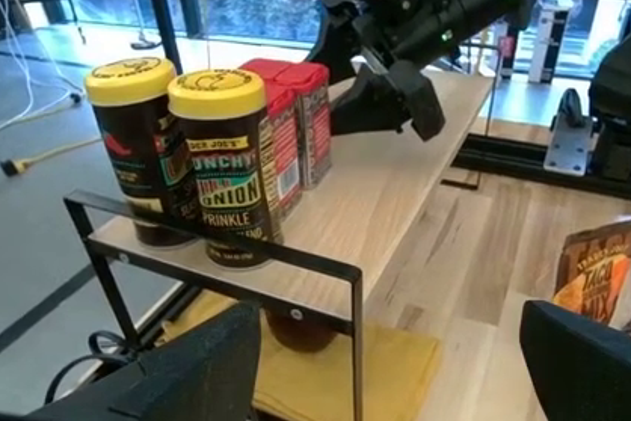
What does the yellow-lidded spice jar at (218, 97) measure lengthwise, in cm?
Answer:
9.0 centimetres
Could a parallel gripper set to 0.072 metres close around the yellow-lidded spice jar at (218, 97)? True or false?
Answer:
true
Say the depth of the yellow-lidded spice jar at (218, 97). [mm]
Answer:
237 millimetres
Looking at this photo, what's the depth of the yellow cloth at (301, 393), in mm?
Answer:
392 millimetres
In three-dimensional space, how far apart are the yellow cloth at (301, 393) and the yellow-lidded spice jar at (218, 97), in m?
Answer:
0.247 metres
